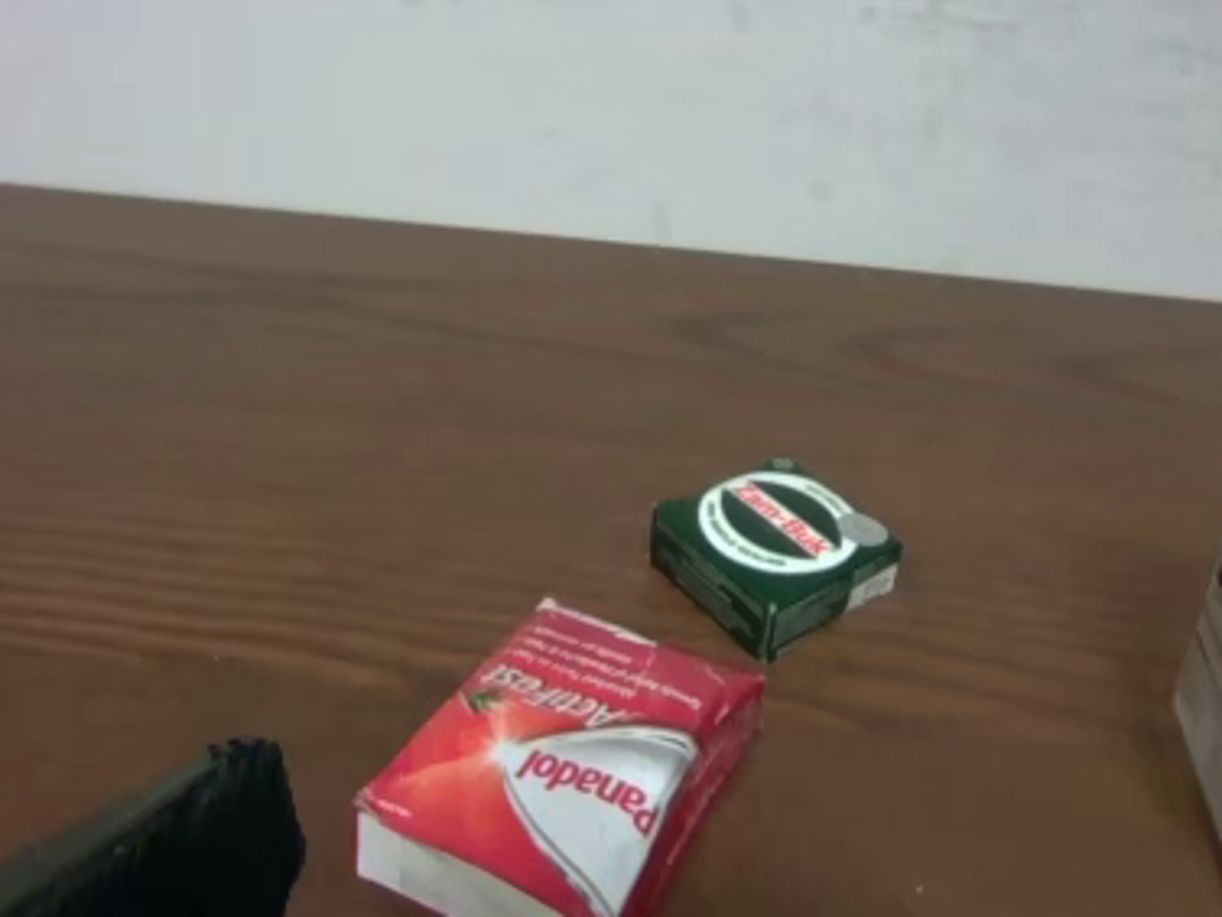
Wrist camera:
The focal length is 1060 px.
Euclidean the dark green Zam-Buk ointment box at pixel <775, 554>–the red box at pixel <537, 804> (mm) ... 124
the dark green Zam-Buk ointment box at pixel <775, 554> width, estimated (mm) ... 62
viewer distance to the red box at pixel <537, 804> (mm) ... 246
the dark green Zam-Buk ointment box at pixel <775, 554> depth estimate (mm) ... 347
